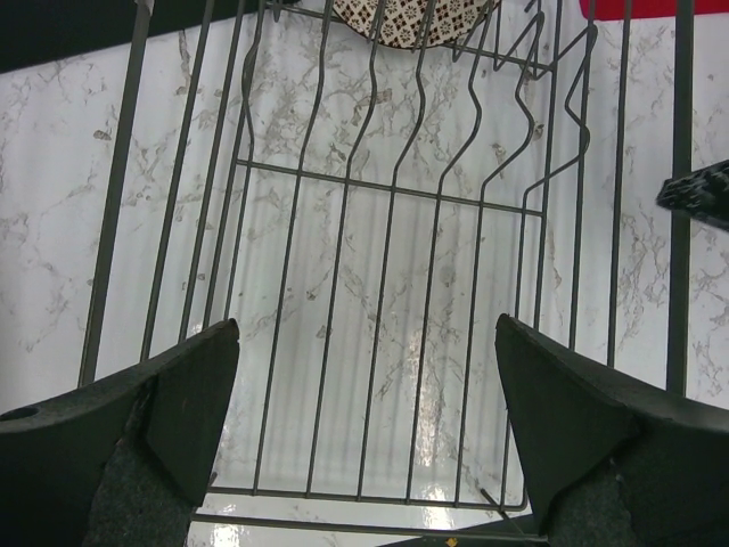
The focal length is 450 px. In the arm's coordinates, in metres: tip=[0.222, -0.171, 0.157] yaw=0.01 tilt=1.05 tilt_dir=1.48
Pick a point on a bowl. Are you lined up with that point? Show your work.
Bowl: pixel (410, 17)
Going straight down, the gripper lands at: (327, 339)
Offset right in the image ~ 0.048 m
Offset up in the image ~ 0.210 m
Image right, in the arm's axes = (cos(yaw), sin(yaw)) = (cos(0.01), sin(0.01)) = (1.000, 0.010)
Image up, in the arm's axes = (-sin(yaw), cos(yaw)) = (-0.010, 1.000)
Move = offset right * image right + offset up * image up = 0.048 * (1.000, 0.010) + 0.210 * (-0.010, 1.000) = (0.046, 0.210) m
New position = tip + move = (0.222, -0.171) + (0.046, 0.210) = (0.268, 0.039) m
Distance to move = sqrt(0.046**2 + 0.210**2) = 0.215 m
Lined up (within 0.02 m)? 0.215 >= 0.02, so no
